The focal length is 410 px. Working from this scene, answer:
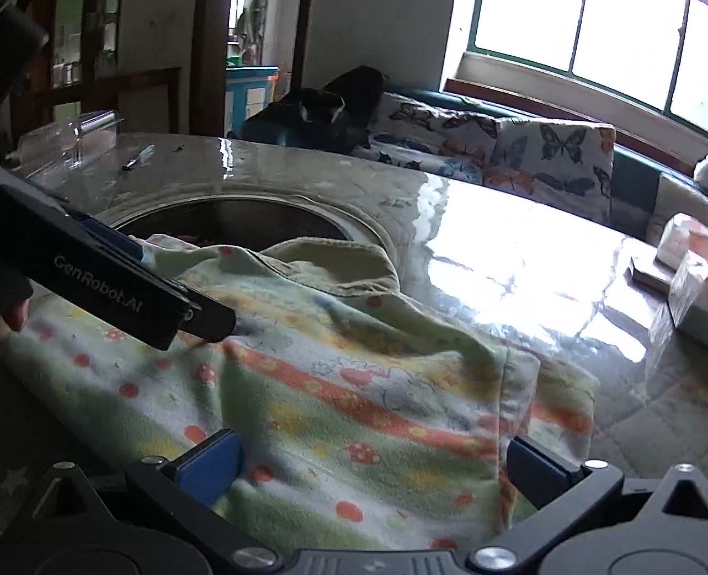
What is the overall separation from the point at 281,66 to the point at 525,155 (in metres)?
3.174

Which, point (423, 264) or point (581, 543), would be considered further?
point (423, 264)

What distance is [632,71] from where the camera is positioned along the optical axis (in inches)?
75.97

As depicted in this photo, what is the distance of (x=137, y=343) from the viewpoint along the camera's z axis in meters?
0.180

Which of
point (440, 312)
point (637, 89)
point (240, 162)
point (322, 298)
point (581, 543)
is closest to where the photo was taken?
point (581, 543)

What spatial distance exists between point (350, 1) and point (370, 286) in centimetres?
219.0

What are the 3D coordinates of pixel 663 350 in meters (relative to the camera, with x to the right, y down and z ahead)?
(0.243, 0.042, 0.254)

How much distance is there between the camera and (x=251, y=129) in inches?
57.40

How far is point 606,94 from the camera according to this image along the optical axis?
1.983 m

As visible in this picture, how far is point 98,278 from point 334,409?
10.2cm

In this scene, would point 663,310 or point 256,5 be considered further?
point 256,5

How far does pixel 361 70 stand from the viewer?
5.807 ft

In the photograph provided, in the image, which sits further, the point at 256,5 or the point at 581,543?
the point at 256,5

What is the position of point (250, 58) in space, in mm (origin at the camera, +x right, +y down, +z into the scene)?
(-1046, -2331, 3593)

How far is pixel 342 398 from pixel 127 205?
35.3 centimetres

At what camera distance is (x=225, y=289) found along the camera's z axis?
225mm

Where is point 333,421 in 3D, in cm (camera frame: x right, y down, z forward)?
(-0.8, 5.3, 15.6)

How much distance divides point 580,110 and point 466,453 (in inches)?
104.06

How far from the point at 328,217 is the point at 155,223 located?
0.165 metres

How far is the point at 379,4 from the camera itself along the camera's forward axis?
1.763m

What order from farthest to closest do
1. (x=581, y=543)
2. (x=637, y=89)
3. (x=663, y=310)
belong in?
(x=637, y=89)
(x=663, y=310)
(x=581, y=543)

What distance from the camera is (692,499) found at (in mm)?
55

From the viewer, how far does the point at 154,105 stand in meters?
2.453
